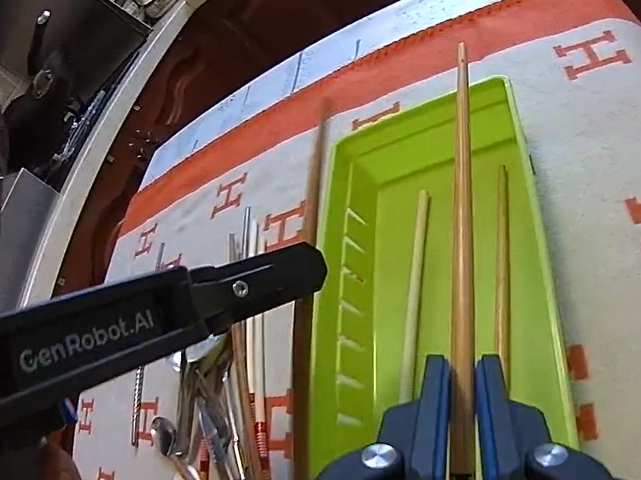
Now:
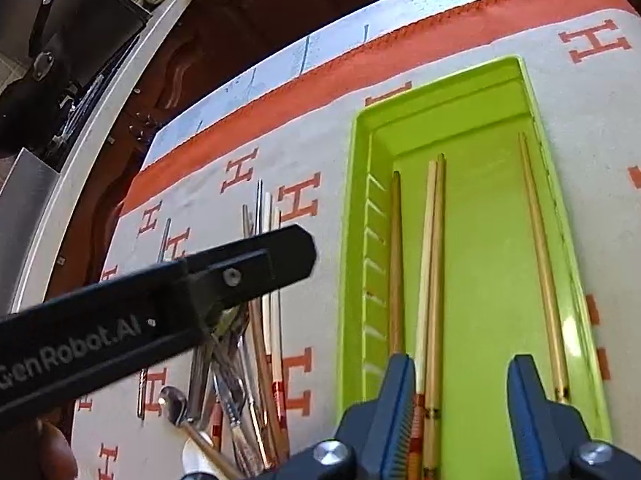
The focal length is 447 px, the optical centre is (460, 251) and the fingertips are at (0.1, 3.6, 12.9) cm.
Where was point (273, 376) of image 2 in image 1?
[255, 415]
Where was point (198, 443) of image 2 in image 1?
[186, 479]
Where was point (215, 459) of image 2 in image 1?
out of view
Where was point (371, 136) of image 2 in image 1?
[352, 165]
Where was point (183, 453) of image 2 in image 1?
out of view
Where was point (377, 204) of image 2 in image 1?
[356, 240]
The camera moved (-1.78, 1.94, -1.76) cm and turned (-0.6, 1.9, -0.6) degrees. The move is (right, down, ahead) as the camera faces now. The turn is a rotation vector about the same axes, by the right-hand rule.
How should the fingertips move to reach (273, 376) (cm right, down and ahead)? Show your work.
In image 1: (255, 415)
Lens distortion: too large to triangulate
Depth ≈ 27.1 cm
Right of the camera ≈ -12.5 cm
Down from the camera ≈ 8.3 cm
From the fingertips = (right, down, depth) − fingertips = (-12.5, 8.3, 27.1) − (0.1, 3.6, 12.9) = (-12.6, 4.7, 14.2) cm
If I closed now, would that point be between the fingertips? no
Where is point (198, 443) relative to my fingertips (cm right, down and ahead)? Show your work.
In image 1: (186, 479)
Lens distortion: too large to triangulate
Depth ≈ 24.9 cm
Right of the camera ≈ -18.0 cm
Down from the camera ≈ 13.3 cm
From the fingertips = (right, down, depth) − fingertips = (-18.0, 13.3, 24.9) − (0.1, 3.6, 12.9) = (-18.1, 9.7, 12.0) cm
If I closed now, would that point be between the fingertips? no
